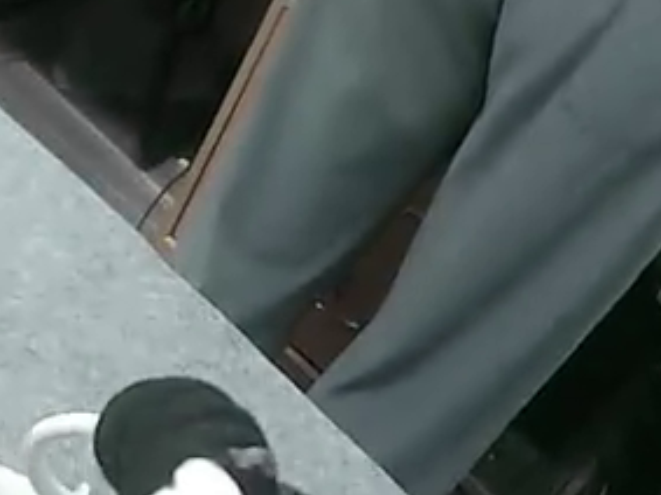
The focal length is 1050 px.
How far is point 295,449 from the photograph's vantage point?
1.762 feet

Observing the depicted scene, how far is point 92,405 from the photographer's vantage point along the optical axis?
1.624 ft

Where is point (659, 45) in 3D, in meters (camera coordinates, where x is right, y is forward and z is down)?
(0.201, 0.664, -0.123)

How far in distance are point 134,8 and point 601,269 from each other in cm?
140.6

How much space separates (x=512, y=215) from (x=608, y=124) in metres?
0.094

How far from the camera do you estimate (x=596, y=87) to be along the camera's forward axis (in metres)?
0.690

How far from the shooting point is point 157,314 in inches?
22.04

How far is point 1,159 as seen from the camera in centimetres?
59.5

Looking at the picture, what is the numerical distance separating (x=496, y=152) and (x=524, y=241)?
0.065 metres

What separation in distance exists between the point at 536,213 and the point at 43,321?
1.198ft

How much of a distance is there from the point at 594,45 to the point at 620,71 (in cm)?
2.3

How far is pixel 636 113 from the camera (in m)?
0.684

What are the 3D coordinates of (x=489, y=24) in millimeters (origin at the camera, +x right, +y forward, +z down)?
(109, 745, -152)

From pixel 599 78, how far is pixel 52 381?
0.397m

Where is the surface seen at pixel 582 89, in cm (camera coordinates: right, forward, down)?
(16.3, 69.6, -10.1)

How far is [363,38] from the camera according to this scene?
78.3cm

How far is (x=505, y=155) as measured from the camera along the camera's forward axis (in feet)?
2.451

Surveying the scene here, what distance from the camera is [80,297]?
1.777ft
